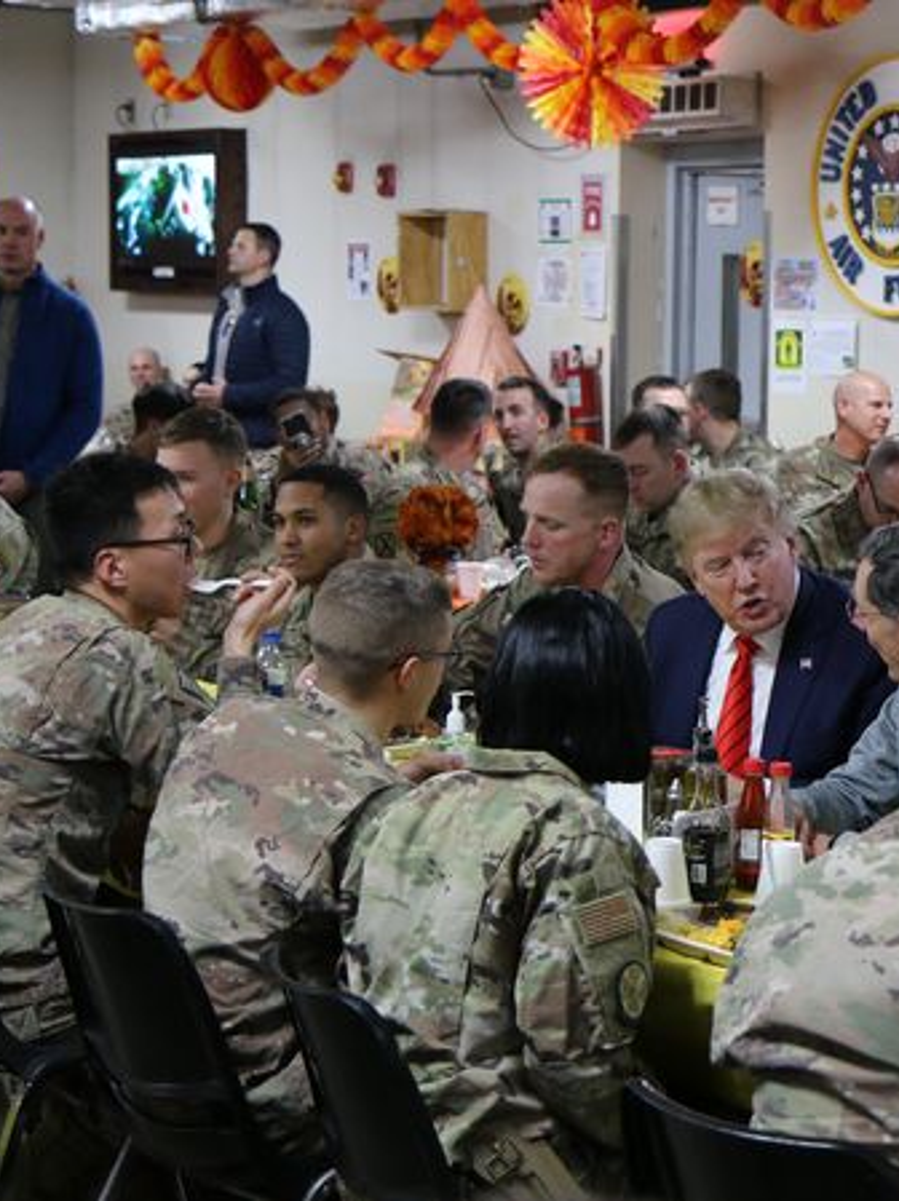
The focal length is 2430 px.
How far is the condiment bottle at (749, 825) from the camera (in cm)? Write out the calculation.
Endpoints: (756, 760), (740, 889)
True span ≈ 22.5 cm
Span in the image = √((756 − 740)² + (889 − 760)²) = 130 px
Distance from the camera = focal length × true span / span in the image = 2430 × 22.5 / 130 = 420.6 cm
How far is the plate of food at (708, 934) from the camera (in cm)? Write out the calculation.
Endpoints: (656, 928), (744, 927)
True span ≈ 13.9 cm
Span in the image = √((744 − 656)² + (928 − 927)²) = 88 px
Distance from the camera = focal length × true span / span in the image = 2430 × 13.9 / 88 = 383.8 cm
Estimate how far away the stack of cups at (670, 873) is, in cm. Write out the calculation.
Endpoints: (662, 836), (675, 909)
True span ≈ 12.2 cm
Span in the image = √((675 − 662)² + (909 − 836)²) = 74 px
Distance from the camera = focal length × true span / span in the image = 2430 × 12.2 / 74 = 400.6 cm
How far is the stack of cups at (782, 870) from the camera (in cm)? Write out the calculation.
Endpoints: (767, 838), (760, 905)
True span ≈ 11.2 cm
Span in the image = √((767 − 760)² + (905 − 838)²) = 67 px
Distance from the camera = focal length × true span / span in the image = 2430 × 11.2 / 67 = 406.2 cm
